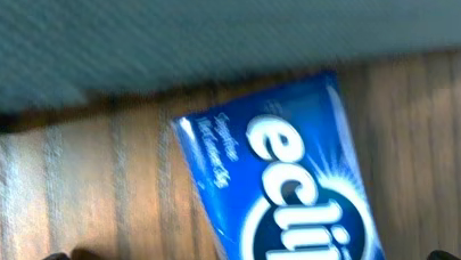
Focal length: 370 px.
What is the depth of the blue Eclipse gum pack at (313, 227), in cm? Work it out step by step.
Actual span ≈ 3.5 cm
Endpoints: (221, 254), (369, 211)
Span in pixels = √((369 - 221)² + (254 - 211)²) = 154 px
Depth = focal length × actual span / span in pixels = 370 × 3.5 / 154 = 8.4 cm
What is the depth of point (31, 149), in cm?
9.6
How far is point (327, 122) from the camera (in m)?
0.083
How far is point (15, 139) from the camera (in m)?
0.095
